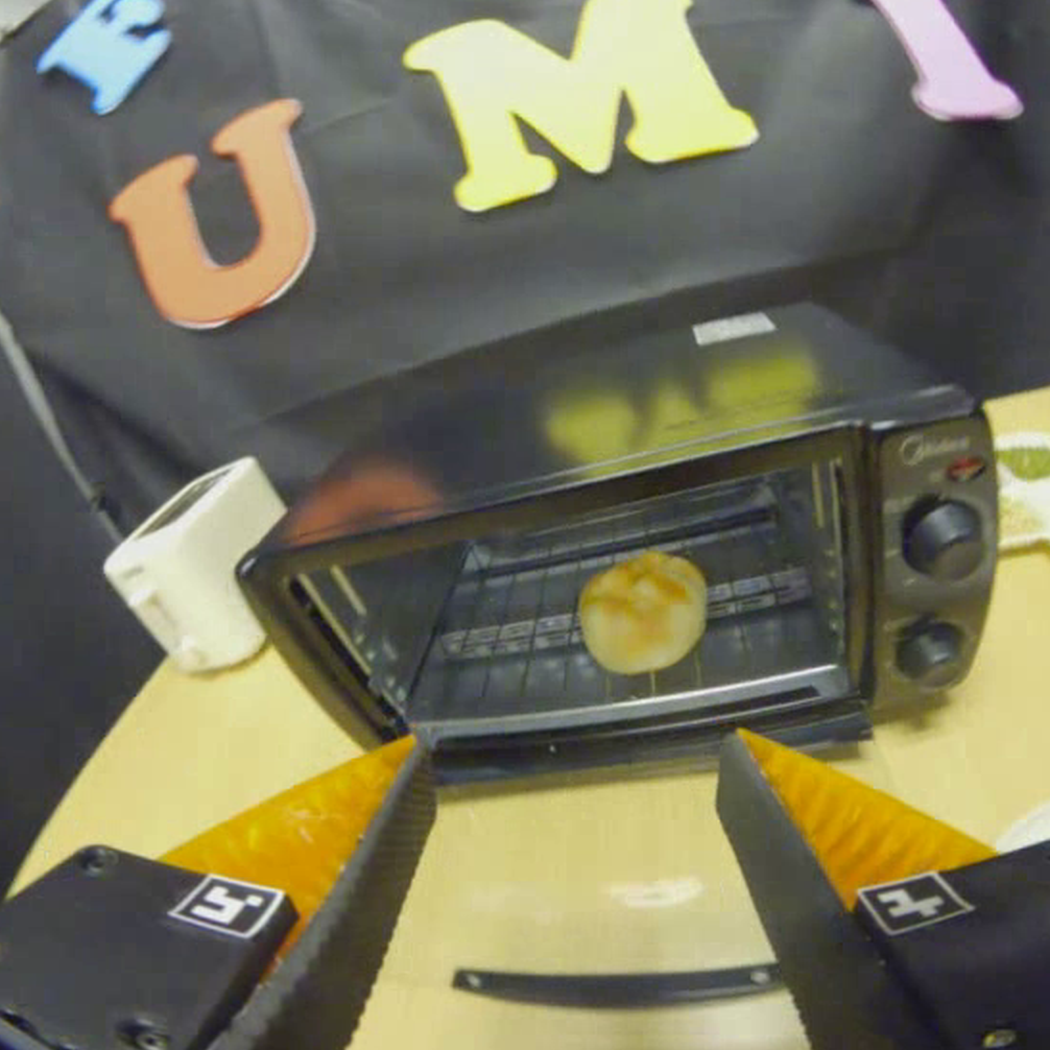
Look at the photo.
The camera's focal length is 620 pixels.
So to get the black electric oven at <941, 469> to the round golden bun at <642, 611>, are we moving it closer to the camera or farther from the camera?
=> farther
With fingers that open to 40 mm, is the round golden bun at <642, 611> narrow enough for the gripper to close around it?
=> no
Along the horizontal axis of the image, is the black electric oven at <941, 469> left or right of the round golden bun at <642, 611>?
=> right
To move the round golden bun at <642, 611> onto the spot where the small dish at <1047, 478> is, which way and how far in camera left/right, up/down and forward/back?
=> 350 mm right, then 92 mm up, then 59 mm forward
